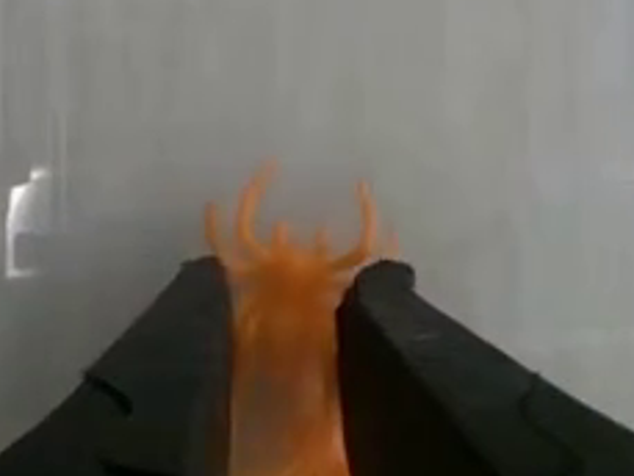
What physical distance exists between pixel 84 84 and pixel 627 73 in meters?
0.07

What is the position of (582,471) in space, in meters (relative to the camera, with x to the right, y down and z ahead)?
(0.018, 0.016, 0.065)

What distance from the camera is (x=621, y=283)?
4.94 inches

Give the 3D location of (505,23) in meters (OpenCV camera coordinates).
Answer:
(0.025, -0.030, 0.125)

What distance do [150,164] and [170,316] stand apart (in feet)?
0.10

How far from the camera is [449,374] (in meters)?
0.08

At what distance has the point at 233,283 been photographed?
11.1 cm

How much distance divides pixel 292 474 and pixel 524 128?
0.06 m

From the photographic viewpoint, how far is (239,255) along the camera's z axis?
112mm

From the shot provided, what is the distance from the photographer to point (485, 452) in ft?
0.22

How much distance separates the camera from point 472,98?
0.12 metres

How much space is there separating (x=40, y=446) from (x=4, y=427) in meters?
0.05

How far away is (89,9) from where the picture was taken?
112mm

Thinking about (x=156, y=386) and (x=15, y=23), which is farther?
(x=15, y=23)

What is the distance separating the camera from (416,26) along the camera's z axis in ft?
0.40

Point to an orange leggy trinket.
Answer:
(292, 253)

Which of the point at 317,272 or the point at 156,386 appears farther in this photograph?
the point at 317,272
